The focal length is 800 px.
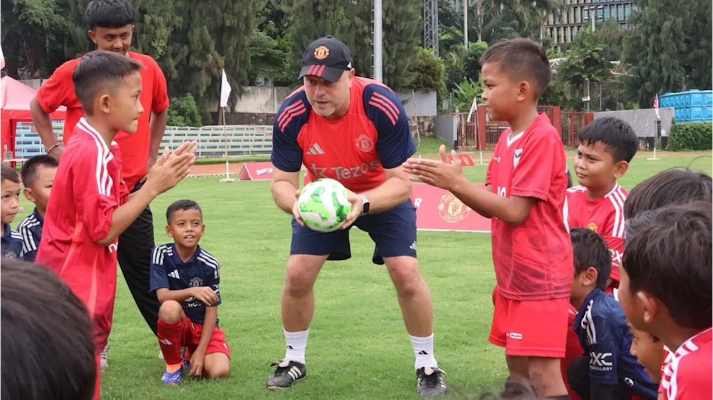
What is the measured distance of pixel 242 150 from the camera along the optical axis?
1720 inches

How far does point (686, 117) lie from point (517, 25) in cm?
3041

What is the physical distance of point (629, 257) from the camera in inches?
102

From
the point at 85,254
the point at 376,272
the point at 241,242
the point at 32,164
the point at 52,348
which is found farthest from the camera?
the point at 241,242

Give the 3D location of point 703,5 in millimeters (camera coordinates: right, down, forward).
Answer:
(23353, -13034, 53812)

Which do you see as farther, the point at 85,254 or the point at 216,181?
the point at 216,181

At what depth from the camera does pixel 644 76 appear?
53.6 m

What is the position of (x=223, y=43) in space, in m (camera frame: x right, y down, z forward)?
(-7.58, -8.94, 45.69)

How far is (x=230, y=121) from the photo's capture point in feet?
155

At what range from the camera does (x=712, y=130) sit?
43688 millimetres

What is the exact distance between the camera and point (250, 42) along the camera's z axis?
49375mm

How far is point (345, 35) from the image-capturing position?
4756 centimetres

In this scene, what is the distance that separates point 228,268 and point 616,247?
6.07 metres

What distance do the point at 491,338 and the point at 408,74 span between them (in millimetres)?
45241

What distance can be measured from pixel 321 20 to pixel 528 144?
4515 cm

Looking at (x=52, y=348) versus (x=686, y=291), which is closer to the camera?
(x=52, y=348)

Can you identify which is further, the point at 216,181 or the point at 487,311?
the point at 216,181

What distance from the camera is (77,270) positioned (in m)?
4.18

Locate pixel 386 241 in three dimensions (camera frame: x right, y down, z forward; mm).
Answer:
(206, 288, 5520)

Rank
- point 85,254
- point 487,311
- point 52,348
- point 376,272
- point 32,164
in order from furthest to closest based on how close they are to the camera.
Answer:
point 376,272 > point 487,311 > point 32,164 > point 85,254 > point 52,348

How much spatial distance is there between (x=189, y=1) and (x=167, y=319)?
41748mm

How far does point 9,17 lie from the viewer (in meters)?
40.5

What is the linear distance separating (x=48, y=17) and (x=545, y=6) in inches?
2017
